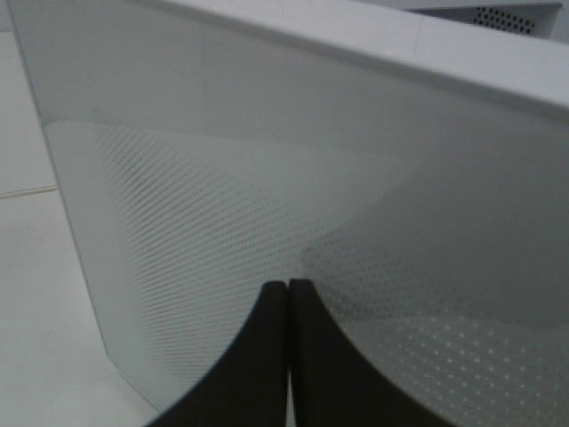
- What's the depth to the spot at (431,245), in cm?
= 9.5
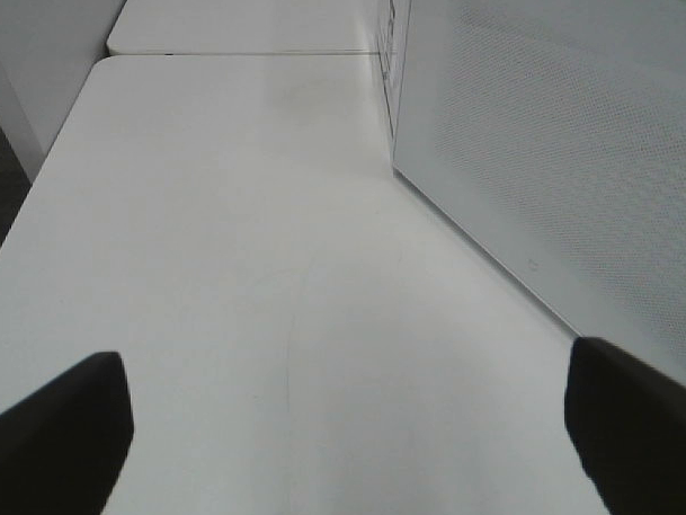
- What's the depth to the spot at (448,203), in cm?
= 48.8
